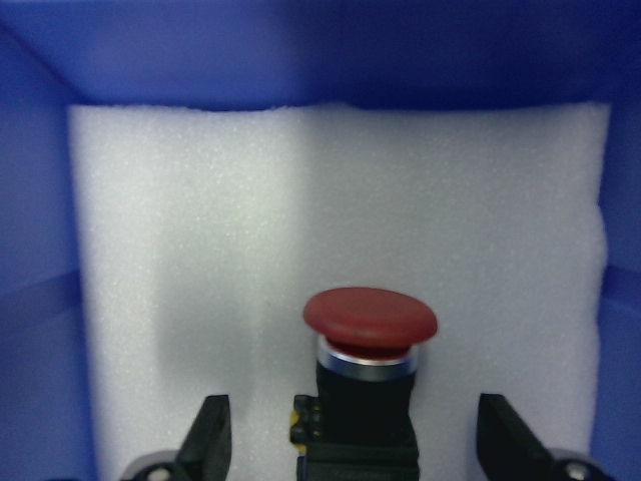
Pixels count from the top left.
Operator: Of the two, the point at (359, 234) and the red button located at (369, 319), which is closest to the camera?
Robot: red button located at (369, 319)
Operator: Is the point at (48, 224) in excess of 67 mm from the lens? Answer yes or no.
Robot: yes
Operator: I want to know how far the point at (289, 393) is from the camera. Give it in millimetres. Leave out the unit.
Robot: 159
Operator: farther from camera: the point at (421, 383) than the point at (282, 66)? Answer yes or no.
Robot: yes
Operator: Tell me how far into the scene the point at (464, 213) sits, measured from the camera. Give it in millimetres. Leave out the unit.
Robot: 150
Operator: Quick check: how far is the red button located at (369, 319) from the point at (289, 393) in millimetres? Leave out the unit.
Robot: 51
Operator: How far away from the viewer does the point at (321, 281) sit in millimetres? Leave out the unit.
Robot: 154
